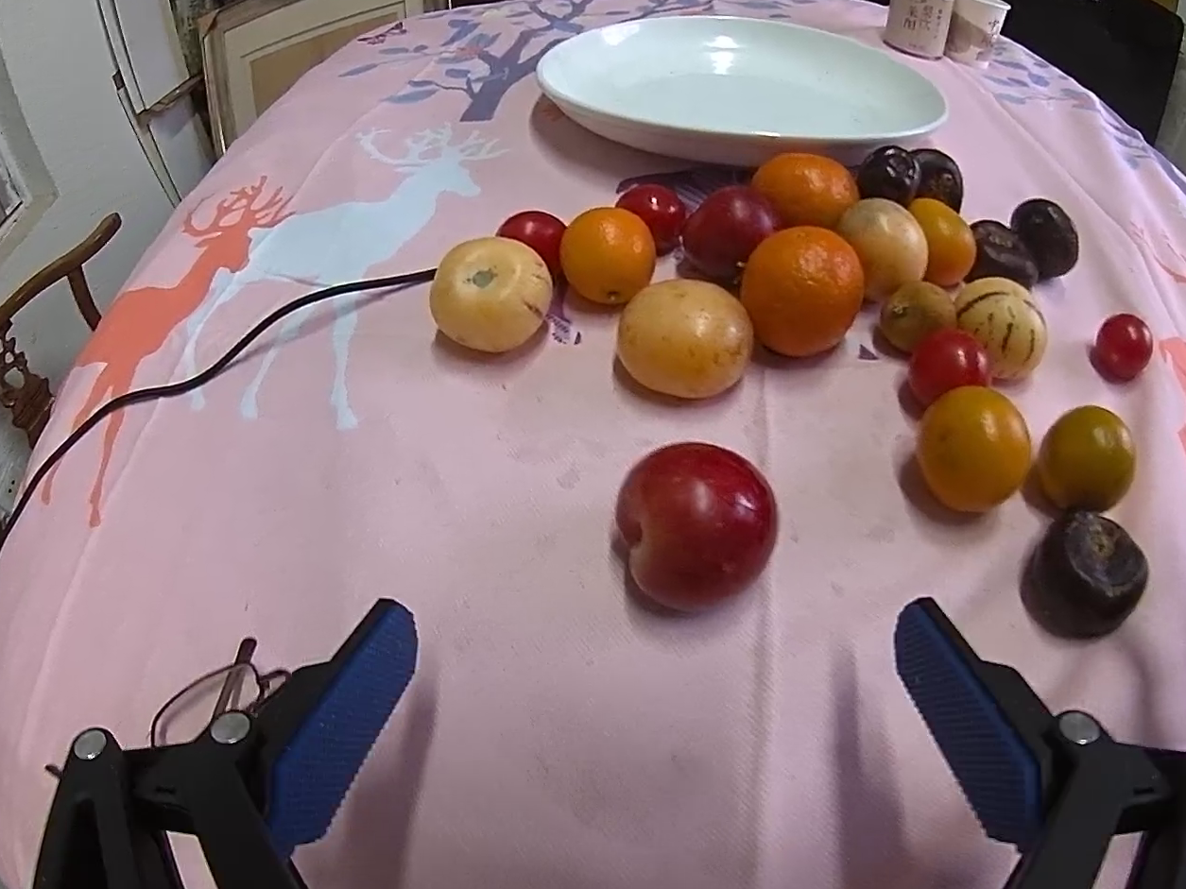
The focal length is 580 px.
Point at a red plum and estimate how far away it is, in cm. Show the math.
Pixel: (696, 525)
Edges: (678, 443), (719, 604)
Apparent span = √((719 - 678)² + (604 - 443)²) = 166 px
True span ≈ 4.0 cm
Distance = focal length × true span / apparent span = 580 × 4.0 / 166 = 14.0 cm
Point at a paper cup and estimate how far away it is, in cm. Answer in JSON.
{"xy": [975, 25], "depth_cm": 41.3}
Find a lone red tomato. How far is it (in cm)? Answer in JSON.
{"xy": [1123, 347], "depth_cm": 18.9}
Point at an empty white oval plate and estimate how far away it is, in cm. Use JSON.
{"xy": [738, 87], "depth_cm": 34.0}
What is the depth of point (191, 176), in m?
0.986
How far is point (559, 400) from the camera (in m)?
0.192
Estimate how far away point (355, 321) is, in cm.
21.3
